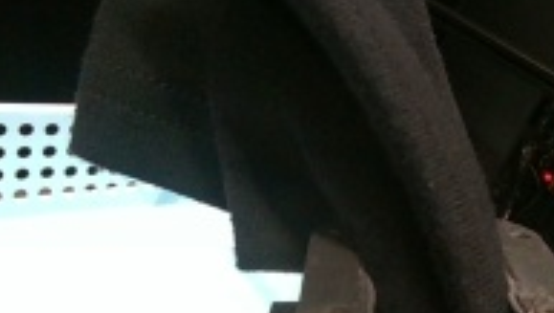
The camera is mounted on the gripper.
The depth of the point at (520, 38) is 140.9 cm.
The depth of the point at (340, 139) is 8.8 cm.
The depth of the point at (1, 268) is 39.0 cm.
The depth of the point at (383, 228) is 8.3 cm.
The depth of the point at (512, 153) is 148.1 cm.
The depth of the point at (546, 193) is 193.5 cm.
